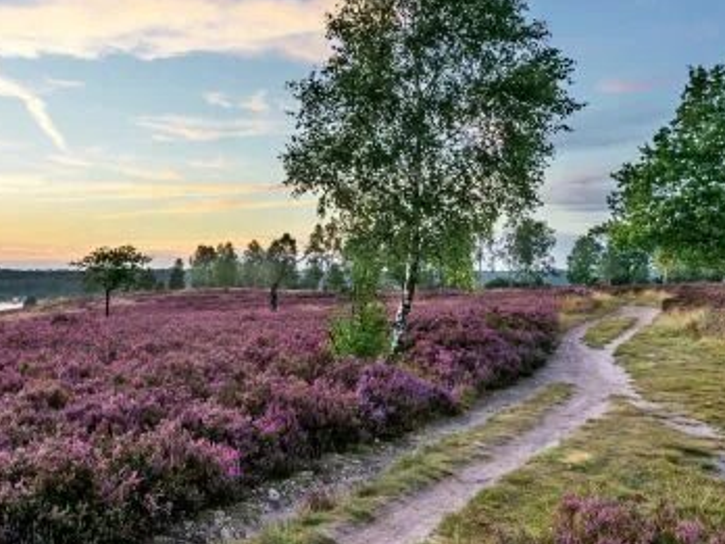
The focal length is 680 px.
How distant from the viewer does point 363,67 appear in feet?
74.0

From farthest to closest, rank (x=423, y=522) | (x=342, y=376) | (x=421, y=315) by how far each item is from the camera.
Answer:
(x=421, y=315)
(x=342, y=376)
(x=423, y=522)

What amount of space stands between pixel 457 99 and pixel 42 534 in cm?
1855

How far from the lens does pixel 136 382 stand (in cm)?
1684

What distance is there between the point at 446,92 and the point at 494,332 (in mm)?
10439

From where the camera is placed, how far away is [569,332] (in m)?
39.8

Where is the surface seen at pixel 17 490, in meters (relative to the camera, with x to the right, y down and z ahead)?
(-4.89, 3.08, 9.34)

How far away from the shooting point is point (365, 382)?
17.6 metres

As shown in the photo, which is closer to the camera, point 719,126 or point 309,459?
point 309,459

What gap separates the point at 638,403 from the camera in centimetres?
1833

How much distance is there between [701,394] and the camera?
1907 centimetres

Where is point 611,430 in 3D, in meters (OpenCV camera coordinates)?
(5.23, 3.36, 14.98)

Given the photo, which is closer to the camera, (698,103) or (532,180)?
(532,180)

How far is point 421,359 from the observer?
22308 mm

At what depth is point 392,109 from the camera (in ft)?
74.9

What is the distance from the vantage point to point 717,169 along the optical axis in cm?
4430

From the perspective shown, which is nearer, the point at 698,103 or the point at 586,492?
the point at 586,492

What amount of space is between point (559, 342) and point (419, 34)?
17972mm

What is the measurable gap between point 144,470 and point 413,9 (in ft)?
58.8

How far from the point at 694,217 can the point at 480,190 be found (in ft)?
87.9

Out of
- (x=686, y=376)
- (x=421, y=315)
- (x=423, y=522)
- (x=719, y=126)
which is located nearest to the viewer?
(x=423, y=522)

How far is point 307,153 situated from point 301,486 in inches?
511

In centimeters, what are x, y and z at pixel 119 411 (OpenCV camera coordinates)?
(-497, 282, 1355)
